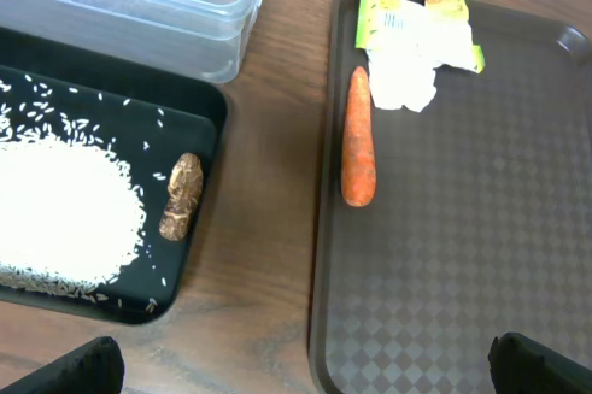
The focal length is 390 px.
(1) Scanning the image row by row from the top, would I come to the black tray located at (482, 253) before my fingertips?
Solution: Yes.
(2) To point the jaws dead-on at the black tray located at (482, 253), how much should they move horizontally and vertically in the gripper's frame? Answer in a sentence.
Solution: In the gripper frame, pointing the fingers straight at the black tray located at (482, 253) calls for a shift of 15.7 cm right and 11.1 cm down.
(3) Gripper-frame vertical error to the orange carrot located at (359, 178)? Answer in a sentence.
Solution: The gripper's vertical error to the orange carrot located at (359, 178), expressed in its own frame, is 3.9 cm down.
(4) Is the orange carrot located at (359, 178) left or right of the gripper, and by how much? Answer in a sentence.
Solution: In the left-right direction, the orange carrot located at (359, 178) is displaced from the claw by 4.2 cm right.
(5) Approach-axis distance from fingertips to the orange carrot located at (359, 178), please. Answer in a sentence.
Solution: Moving straight along its axis, the tool tip reaches the level of the orange carrot located at (359, 178) after 22.7 cm.
